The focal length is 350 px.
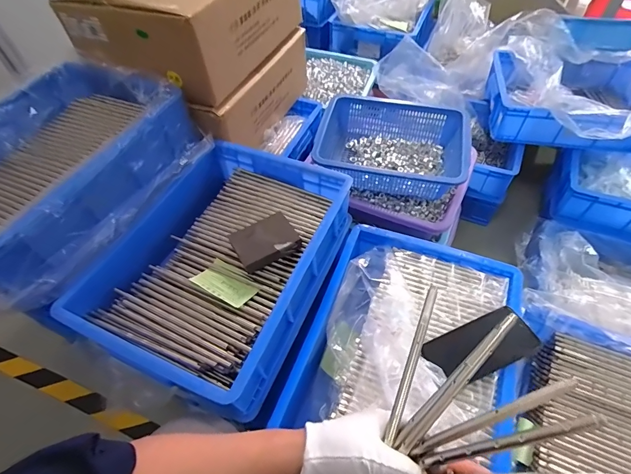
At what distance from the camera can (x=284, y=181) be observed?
68.9 centimetres

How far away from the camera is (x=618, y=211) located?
84.9cm

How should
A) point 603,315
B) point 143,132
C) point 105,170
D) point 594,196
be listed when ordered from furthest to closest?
point 594,196, point 603,315, point 143,132, point 105,170

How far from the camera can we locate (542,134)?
922mm

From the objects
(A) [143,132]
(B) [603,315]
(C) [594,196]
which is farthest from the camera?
(C) [594,196]

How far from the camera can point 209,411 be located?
1.754ft

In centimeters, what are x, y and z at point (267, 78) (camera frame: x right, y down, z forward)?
(-10.5, -34.6, 77.0)

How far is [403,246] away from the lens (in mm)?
669

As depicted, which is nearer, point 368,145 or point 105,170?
point 105,170

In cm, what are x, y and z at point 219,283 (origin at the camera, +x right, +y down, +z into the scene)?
(-14.6, 7.1, 54.0)

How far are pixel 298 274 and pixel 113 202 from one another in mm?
293

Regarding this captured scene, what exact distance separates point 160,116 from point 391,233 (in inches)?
18.09

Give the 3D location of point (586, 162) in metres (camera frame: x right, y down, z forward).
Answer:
(0.769, -0.211, 1.002)

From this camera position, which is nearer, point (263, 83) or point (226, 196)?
point (226, 196)

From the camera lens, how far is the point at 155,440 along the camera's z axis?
32.5 cm

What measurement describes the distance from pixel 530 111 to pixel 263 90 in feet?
2.17

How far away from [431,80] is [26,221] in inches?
40.84

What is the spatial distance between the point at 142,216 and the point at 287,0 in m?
0.56

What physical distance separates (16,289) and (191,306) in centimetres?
21.5

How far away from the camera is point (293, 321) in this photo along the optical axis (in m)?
0.56

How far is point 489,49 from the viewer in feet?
3.51

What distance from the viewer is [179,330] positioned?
19.29 inches

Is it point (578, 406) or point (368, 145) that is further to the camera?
point (368, 145)
